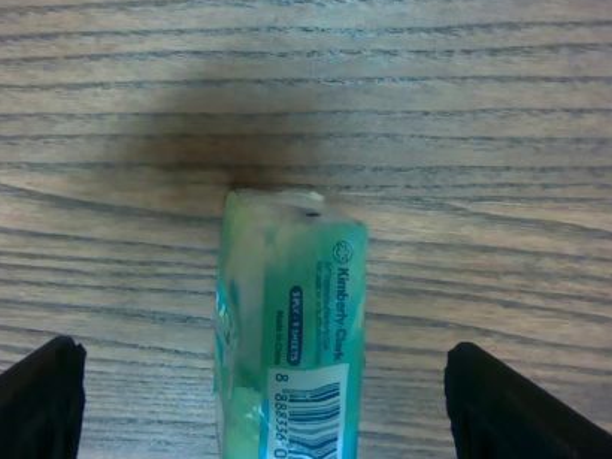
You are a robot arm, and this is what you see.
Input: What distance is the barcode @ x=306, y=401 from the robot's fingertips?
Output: 17 millimeters.
